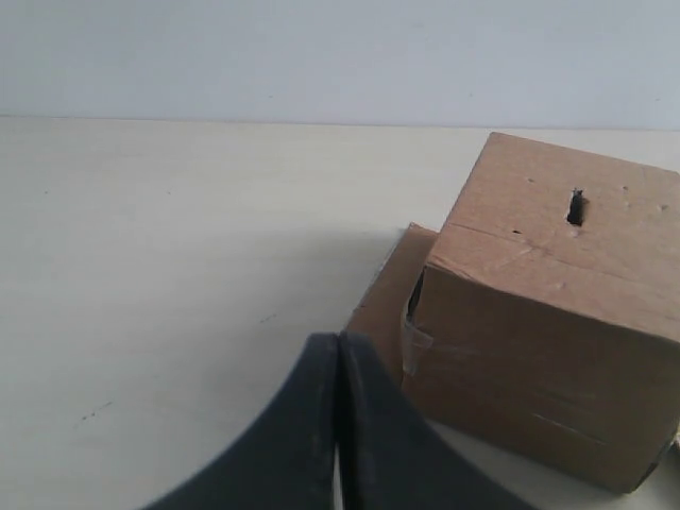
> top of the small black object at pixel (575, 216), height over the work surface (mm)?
It reaches 108 millimeters.
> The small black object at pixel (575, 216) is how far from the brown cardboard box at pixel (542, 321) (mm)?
Somewhere around 98 millimeters.
